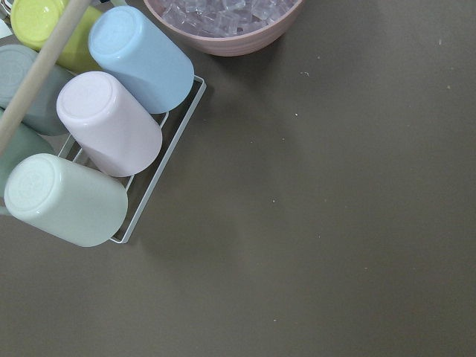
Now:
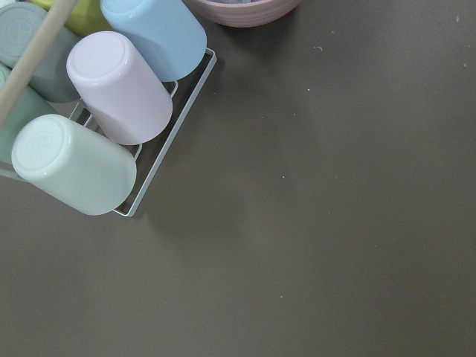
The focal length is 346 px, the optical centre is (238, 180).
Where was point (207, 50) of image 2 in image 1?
[196, 78]
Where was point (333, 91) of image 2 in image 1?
[320, 115]
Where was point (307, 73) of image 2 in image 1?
[294, 98]
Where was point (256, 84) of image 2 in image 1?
[245, 110]
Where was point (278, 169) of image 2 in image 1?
[268, 194]
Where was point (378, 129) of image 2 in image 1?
[365, 152]
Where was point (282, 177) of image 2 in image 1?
[273, 201]
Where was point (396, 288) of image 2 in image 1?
[387, 309]
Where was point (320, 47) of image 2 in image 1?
[306, 73]
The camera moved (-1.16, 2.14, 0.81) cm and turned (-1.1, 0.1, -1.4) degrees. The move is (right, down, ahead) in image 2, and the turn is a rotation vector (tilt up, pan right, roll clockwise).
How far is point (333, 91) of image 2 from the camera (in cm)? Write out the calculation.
In image 1: (320, 115)
Lens distortion: small
Corrected for the turn = (320, 115) rotated by (1.1, -0.1, 1.4) degrees = (321, 110)
Disparity in y = 110 - 91 = 19 px
Pixels from centre = 110 - 180 = -70 px
Depth = (focal length * move down - pixels from centre * move ahead) / disparity = (346 * 2.14 - (-70) * 0.81) / 19 = (740.44 - (-56.7)) / 19 = 797.14 / 19 = 42.0 cm
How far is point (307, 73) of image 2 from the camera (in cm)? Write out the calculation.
In image 1: (294, 98)
Lens distortion: small
Corrected for the turn = (294, 98) rotated by (1.1, -0.1, 1.4) degrees = (296, 92)
Disparity in y = 92 - 73 = 19 px
Pixels from centre = 92 - 180 = -88 px
Depth = (focal length * move down - pixels from centre * move ahead) / disparity = (346 * 2.14 - (-88) * 0.81) / 19 = (740.44 - (-71.28)) / 19 = 811.72 / 19 = 42.7 cm
